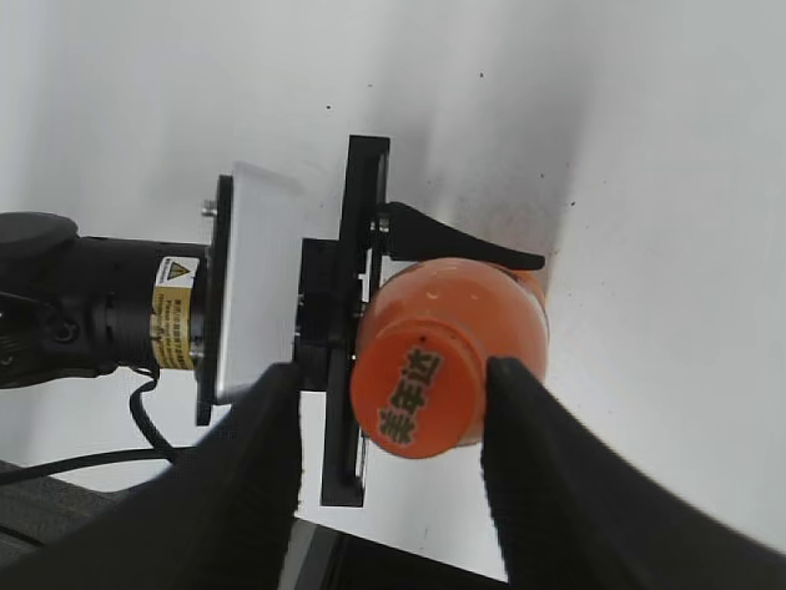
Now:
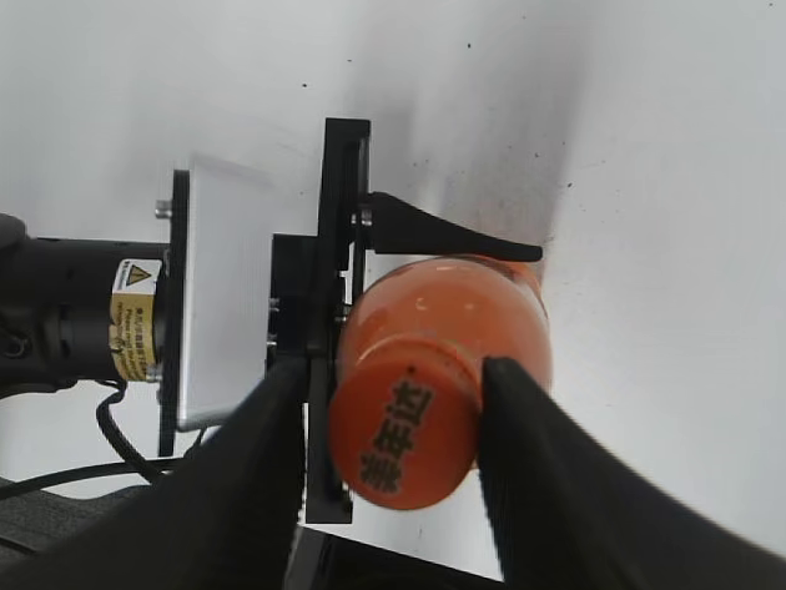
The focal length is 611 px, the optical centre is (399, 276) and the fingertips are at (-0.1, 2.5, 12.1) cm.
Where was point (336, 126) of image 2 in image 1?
[359, 142]
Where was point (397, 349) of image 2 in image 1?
[410, 325]
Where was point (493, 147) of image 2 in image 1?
[502, 168]
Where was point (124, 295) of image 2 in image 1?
[165, 287]
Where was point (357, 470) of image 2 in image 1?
[376, 424]
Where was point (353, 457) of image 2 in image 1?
[373, 413]
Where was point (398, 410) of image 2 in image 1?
[412, 373]
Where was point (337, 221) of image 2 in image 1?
[357, 227]
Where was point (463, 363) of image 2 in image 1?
[467, 340]
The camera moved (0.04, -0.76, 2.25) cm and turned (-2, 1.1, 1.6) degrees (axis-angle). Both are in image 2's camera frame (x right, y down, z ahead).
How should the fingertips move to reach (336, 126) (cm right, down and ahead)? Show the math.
Same point in image 1: (359, 142)
Lens distortion: small
With the camera's turn undone = (359, 142) rotated by (2, -1.1, -1.6) degrees = (343, 121)
Disparity in x = 343 − 336 = 7 px, too small to triangulate
Depth ≈ 24.0 cm
Right of the camera = (x − centre x) × depth / focal length = (336 − 399) × 24.0 / 611 = -2.5 cm
Down from the camera = (y − centre y) × depth / focal length = (126 − 276) × 24.0 / 611 = -5.9 cm
From the fingertips = (right, down, depth) − fingertips = (-2.5, -5.9, 24.0) − (-0.1, 2.5, 12.1) = (-2.4, -8.4, 11.9) cm
Between the fingers? no
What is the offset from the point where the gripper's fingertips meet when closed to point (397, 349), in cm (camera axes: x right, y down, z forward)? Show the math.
Same point in image 1: (410, 325)
Lens distortion: small
With the camera's turn undone = (410, 325) rotated by (2, -1.1, -1.6) degrees = (399, 303)
Disparity in y = 303 − 349 = -46 px
Pixels from centre = 303 − 276 = 27 px
Depth = (focal length × move down − pixels from centre × move ahead) / disparity = (611 × (-0.76) − 27 × 2.25) / (-46) = (-464.36 − 60.75) / (-46) = -525.11 / (-46) = 11.4 cm
Right of the camera = (x − centre x) × depth / focal length = (397 − 399) × 11.4 / 611 = 0.0 cm
Down from the camera = (y − centre y) × depth / focal length = (349 − 276) × 11.4 / 611 = 1.4 cm
From the fingertips = (right, down, depth) − fingertips = (0.0, 1.4, 11.4) − (-0.1, 2.5, 12.1) = (0.1, -1.1, -0.7) cm
Between the fingers? maybe
